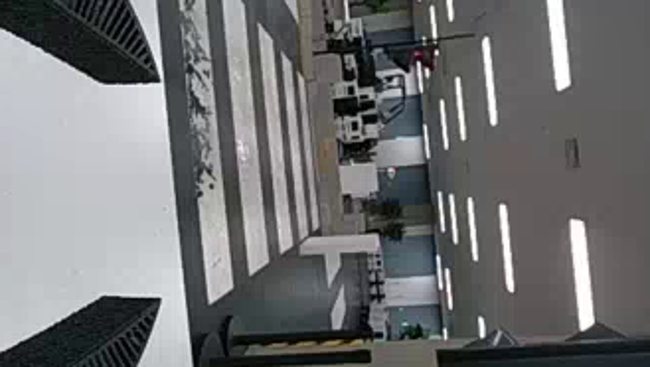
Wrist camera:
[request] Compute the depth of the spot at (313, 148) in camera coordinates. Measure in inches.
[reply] Maybe 260.0 inches.
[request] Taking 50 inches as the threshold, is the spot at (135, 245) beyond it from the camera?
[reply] No.
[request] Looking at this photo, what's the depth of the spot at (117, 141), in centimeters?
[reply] Somewhere near 49.6 centimeters.
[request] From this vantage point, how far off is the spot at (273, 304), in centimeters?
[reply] Around 367.7 centimeters.
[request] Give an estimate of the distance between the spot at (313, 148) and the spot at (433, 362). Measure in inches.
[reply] My estimate is 175.3 inches.
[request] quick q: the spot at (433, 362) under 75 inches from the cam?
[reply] No.
